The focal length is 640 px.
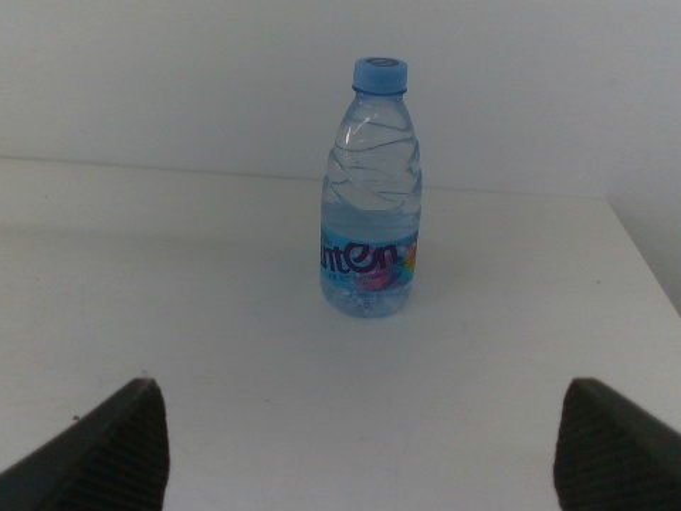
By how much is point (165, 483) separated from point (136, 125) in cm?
56.0

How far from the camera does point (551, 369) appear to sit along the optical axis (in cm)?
40.3

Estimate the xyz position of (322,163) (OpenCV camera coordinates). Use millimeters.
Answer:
(-18, -91, 634)

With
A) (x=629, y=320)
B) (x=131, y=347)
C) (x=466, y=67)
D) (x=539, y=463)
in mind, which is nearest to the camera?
(x=539, y=463)

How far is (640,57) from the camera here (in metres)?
0.568

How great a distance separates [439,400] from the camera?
372mm

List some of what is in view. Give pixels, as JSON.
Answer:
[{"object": "water bottle", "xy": [371, 192]}]

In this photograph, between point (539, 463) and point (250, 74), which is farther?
point (250, 74)

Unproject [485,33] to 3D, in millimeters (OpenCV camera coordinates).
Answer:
(126, -193, 565)

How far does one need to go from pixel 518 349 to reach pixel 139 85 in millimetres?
419

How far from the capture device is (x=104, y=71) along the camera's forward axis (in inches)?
23.56

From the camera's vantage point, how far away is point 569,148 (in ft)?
2.011

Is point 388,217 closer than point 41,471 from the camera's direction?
No

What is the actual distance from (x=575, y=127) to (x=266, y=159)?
0.293 m

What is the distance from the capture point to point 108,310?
0.428 metres

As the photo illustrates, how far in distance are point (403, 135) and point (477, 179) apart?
259 mm

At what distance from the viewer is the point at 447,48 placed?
57.3 cm

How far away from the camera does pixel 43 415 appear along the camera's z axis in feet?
1.120
